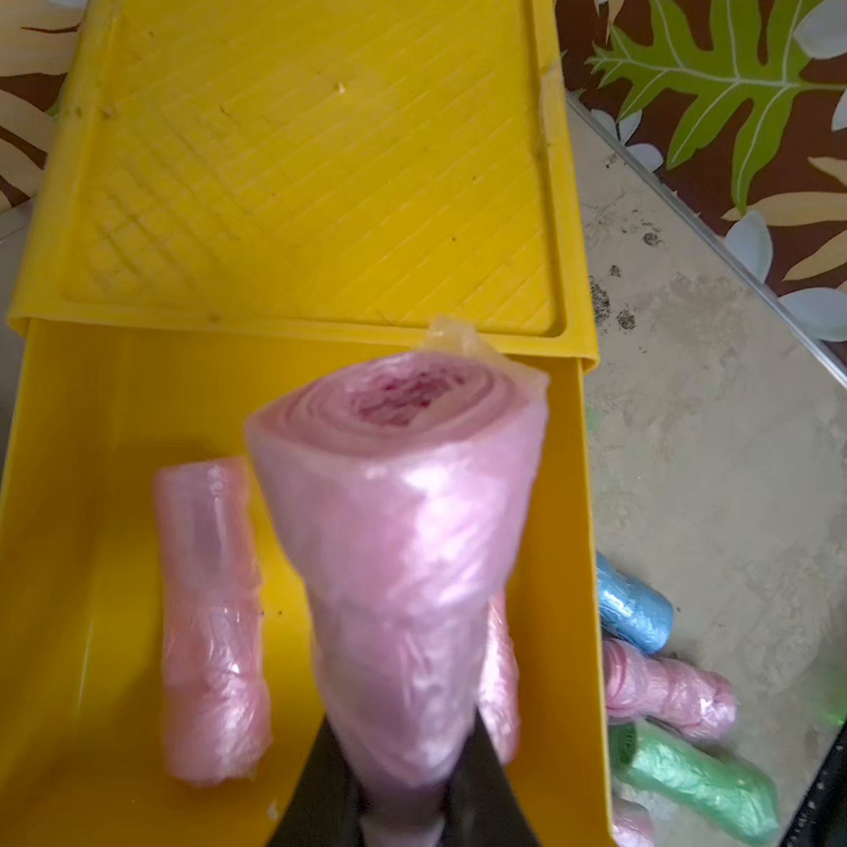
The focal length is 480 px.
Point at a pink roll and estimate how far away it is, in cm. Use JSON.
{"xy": [214, 736], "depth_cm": 15.6}
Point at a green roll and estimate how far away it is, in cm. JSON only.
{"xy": [723, 789], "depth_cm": 31.6}
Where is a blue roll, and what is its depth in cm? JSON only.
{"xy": [633, 607], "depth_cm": 33.8}
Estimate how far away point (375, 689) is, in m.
0.06
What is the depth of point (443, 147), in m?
0.18
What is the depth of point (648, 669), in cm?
32.5
